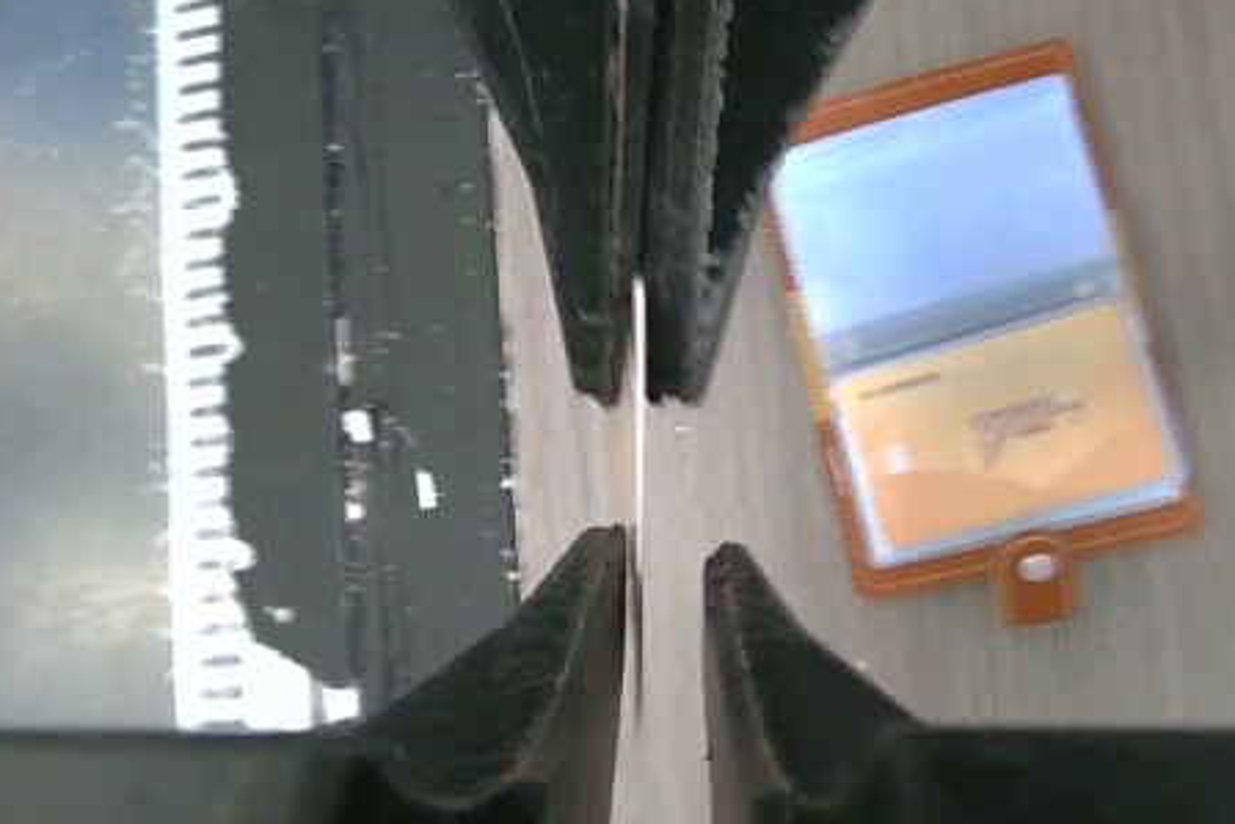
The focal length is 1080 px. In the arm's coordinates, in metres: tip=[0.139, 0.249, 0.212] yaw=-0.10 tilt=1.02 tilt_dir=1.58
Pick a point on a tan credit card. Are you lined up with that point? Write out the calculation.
Tan credit card: at (1010, 428)
Spot straight below the gripper: (778, 570)
Offset right in the picture ~ 0.070 m
Offset up in the picture ~ 0.042 m
Picture right, in the arm's axes = (cos(yaw), sin(yaw)) = (cos(-0.10), sin(-0.10)) = (0.995, -0.100)
Picture up, in the arm's axes = (-sin(yaw), cos(yaw)) = (0.100, 0.995)
Move = offset right * picture right + offset up * picture up = 0.070 * (0.995, -0.100) + 0.042 * (0.100, 0.995) = (0.074, 0.035) m
Goal = tip + move = (0.139, 0.249) + (0.074, 0.035) = (0.213, 0.284) m
Length of the move = sqrt(0.074**2 + 0.035**2) = 0.082 m
Lined up (within 0.02 m)? 0.082 >= 0.02, so no
